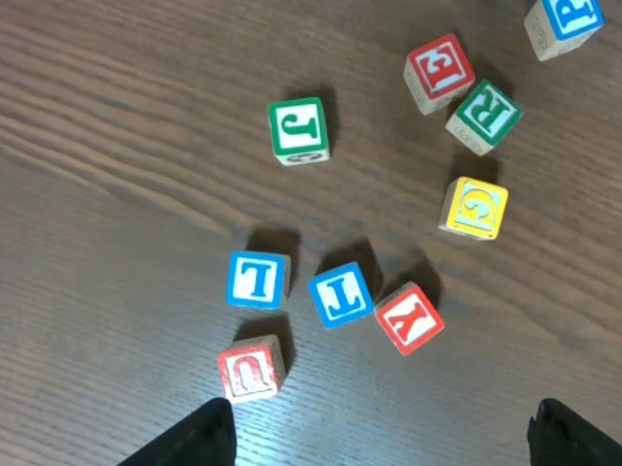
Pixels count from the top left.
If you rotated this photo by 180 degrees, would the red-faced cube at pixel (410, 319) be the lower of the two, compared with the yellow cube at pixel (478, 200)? no
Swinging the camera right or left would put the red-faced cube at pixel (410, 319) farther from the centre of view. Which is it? left
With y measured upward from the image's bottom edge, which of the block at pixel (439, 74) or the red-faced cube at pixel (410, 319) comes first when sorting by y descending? the block
